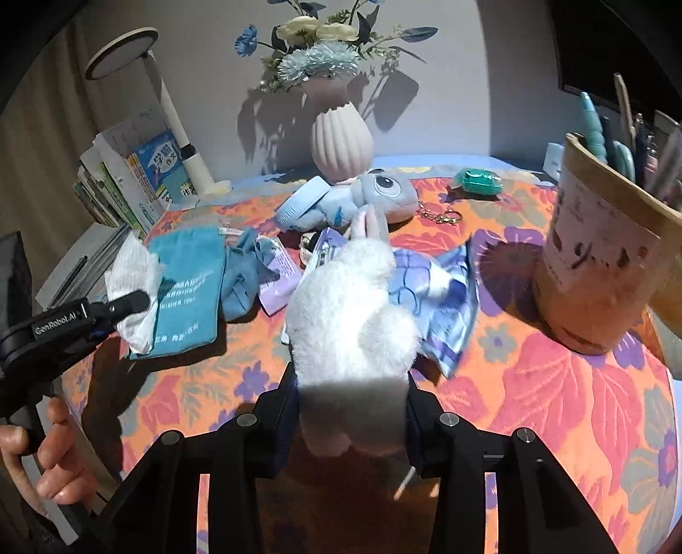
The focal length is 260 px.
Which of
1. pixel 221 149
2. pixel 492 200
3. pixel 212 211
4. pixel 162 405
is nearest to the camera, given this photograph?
pixel 162 405

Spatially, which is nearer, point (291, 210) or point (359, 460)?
point (359, 460)

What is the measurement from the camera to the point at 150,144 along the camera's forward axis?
1.264ft

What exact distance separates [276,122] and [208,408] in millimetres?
510

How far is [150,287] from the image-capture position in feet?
0.584

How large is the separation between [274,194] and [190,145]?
29.1 cm

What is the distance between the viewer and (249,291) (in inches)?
7.91

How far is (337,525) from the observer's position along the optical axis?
101 mm

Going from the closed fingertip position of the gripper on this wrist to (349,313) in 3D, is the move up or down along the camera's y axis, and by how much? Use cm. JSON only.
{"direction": "up", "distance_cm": 3.2}

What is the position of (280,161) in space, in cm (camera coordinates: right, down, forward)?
(-13.7, -30.4, 49.4)

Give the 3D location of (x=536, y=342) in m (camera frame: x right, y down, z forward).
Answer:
(0.128, 0.027, 0.141)

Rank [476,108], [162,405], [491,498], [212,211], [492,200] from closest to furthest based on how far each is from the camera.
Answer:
[491,498] → [162,405] → [492,200] → [476,108] → [212,211]

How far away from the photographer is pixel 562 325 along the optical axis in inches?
5.08

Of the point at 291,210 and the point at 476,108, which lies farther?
the point at 476,108

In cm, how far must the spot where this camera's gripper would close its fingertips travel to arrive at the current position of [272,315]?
10.7

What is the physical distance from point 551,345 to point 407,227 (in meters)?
0.174

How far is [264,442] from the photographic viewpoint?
7.0 centimetres

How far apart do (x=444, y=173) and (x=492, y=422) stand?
0.330 m

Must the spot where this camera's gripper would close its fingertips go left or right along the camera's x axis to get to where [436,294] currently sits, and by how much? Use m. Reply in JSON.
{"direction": "right", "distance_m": 0.047}

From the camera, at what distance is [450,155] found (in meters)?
0.389

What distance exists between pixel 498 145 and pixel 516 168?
6.3cm

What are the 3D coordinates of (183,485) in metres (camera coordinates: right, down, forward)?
(-0.046, 0.052, 0.051)

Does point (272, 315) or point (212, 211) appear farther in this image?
point (212, 211)

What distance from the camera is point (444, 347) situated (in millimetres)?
130

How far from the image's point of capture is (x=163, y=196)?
46.8 centimetres

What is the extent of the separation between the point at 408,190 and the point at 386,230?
0.218ft

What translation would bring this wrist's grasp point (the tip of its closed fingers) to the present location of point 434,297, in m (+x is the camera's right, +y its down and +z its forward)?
(0.046, -0.039, 0.004)
